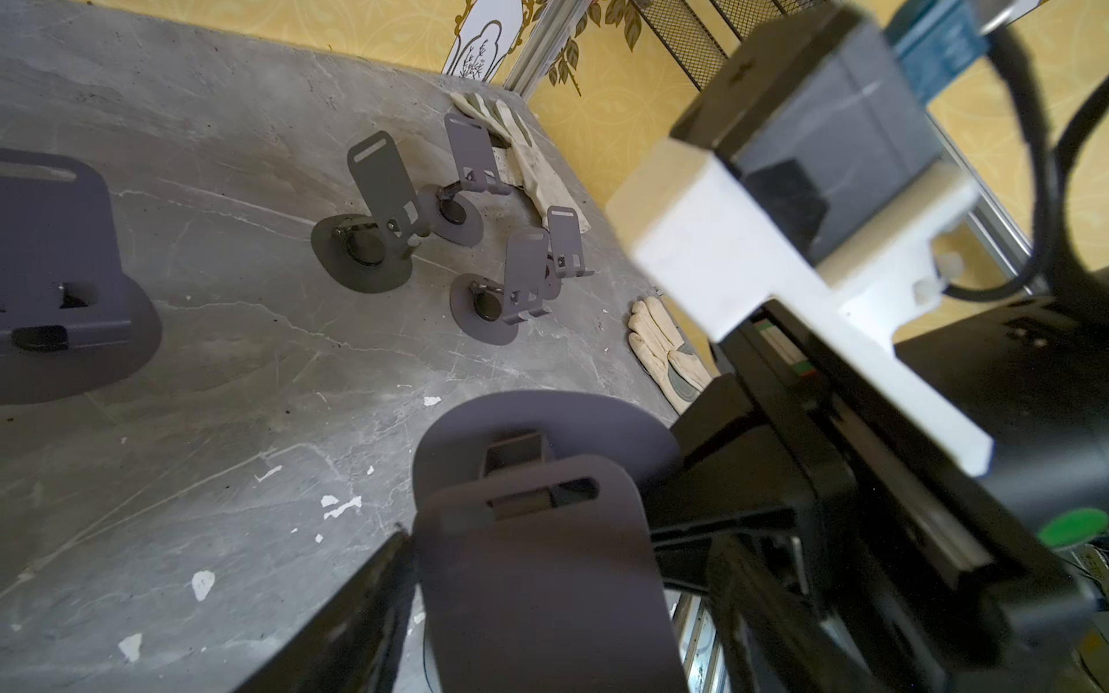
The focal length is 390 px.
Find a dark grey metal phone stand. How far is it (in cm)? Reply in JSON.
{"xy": [364, 249], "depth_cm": 35.7}
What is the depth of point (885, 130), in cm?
6.0
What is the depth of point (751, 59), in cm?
6.7
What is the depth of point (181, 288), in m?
0.259
